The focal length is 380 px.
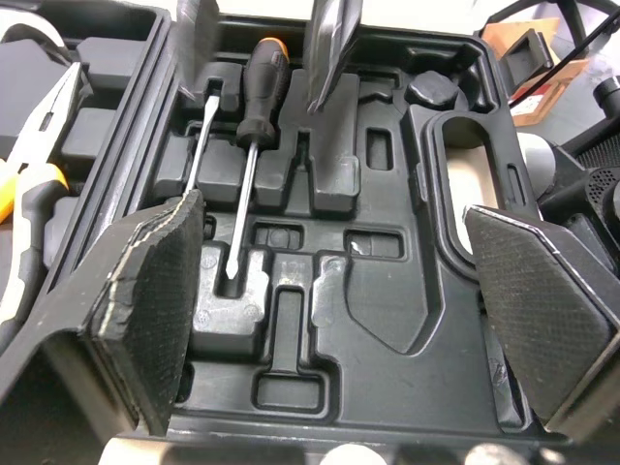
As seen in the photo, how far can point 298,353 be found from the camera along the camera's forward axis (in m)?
0.15

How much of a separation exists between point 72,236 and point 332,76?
0.12 metres

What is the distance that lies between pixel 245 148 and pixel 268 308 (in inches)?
3.45

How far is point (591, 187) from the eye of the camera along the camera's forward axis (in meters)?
0.27

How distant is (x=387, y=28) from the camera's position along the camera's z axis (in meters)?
0.24

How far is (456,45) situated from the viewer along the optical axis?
0.24m

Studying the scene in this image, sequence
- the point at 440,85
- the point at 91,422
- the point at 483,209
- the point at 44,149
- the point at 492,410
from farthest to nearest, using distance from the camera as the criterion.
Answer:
the point at 440,85
the point at 44,149
the point at 492,410
the point at 483,209
the point at 91,422

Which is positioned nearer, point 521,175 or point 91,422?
point 91,422

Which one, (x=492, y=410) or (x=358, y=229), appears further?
(x=358, y=229)

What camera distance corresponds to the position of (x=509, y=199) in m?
0.18

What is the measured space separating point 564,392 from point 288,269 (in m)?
0.11

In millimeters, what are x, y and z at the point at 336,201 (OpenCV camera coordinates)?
(13, -14, 181)

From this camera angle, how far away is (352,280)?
166 mm

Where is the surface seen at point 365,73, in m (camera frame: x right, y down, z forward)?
(0.036, -0.103, 0.246)

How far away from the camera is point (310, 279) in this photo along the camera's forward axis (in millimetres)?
163

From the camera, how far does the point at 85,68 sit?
0.21 metres

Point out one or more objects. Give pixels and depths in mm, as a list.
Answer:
- slimmer bare-shafted screwdriver (201,144): 194 mm
- orange cap (279,46): 226 mm

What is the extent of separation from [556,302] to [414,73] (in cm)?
21.6
